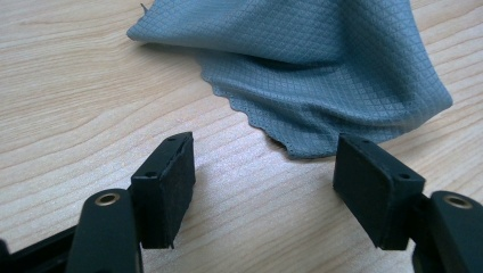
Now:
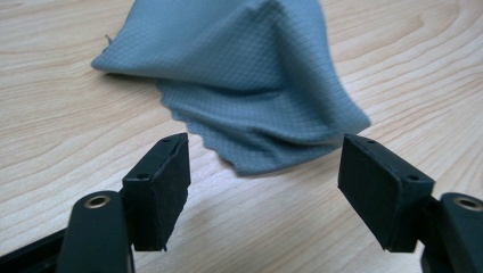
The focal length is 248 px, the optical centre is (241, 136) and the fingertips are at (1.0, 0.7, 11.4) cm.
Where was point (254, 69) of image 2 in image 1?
[311, 38]
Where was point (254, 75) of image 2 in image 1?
[310, 45]
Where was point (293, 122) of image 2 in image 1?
[356, 100]
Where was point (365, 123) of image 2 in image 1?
[447, 102]
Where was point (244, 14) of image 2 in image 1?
out of view
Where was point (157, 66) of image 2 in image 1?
[200, 34]
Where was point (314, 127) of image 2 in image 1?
[386, 106]
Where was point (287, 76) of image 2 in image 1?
[349, 47]
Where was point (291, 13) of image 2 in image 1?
out of view
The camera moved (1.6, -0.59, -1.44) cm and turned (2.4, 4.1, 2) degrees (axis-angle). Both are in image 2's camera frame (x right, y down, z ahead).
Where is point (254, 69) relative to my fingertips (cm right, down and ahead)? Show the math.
In image 1: (311, 38)
Lens distortion: small
Corrected for the turn = (311, 38) rotated by (-2.4, -4.1, -2) degrees = (288, 49)
Disparity in x = 288 - 254 = 34 px
Pixels from centre = 288 - 241 = 47 px
Depth = (focal length * move right - pixels from centre * move ahead) / disparity = (248 * 1.6 - 47 * (-1.44)) / 34 = (396.8 - (-67.68)) / 34 = 464.48 / 34 = 13.7 cm
Right of the camera = (x - centre x) * depth / focal length = (254 - 241) * 13.7 / 248 = 0.7 cm
Down from the camera = (y - centre y) * depth / focal length = (69 - 136) * 13.7 / 248 = -3.7 cm
Offset = (right, down, depth) - fingertips = (0.7, -3.7, 13.7) - (1.0, 0.7, 11.4) = (-0.3, -4.4, 2.3) cm
Between the fingers? no
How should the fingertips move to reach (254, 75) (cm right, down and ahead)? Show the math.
In image 1: (310, 45)
Lens distortion: small
Corrected for the turn = (310, 45) rotated by (-2.4, -4.1, -2) degrees = (287, 56)
Disparity in x = 287 - 254 = 33 px
Pixels from centre = 287 - 241 = 46 px
Depth = (focal length * move right - pixels from centre * move ahead) / disparity = (248 * 1.6 - 46 * (-1.44)) / 33 = (396.8 - (-66.24)) / 33 = 463.04 / 33 = 14.0 cm
Right of the camera = (x - centre x) * depth / focal length = (254 - 241) * 14.0 / 248 = 0.7 cm
Down from the camera = (y - centre y) * depth / focal length = (75 - 136) * 14.0 / 248 = -3.4 cm
Offset = (right, down, depth) - fingertips = (0.7, -3.4, 14.0) - (1.0, 0.7, 11.4) = (-0.3, -4.1, 2.6) cm
Between the fingers? no
